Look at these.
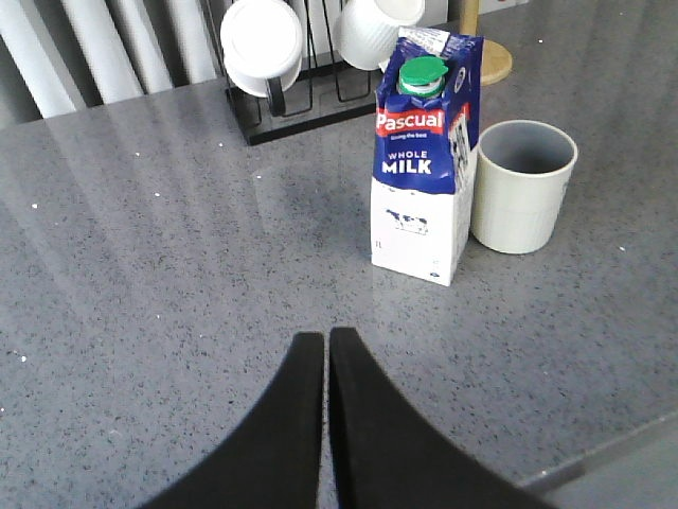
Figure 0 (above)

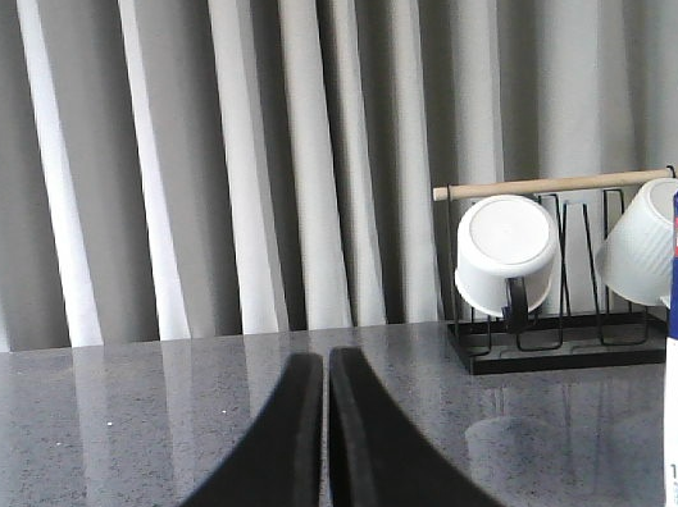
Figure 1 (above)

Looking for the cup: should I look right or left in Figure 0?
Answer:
right
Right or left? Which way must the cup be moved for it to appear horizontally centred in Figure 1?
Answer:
left
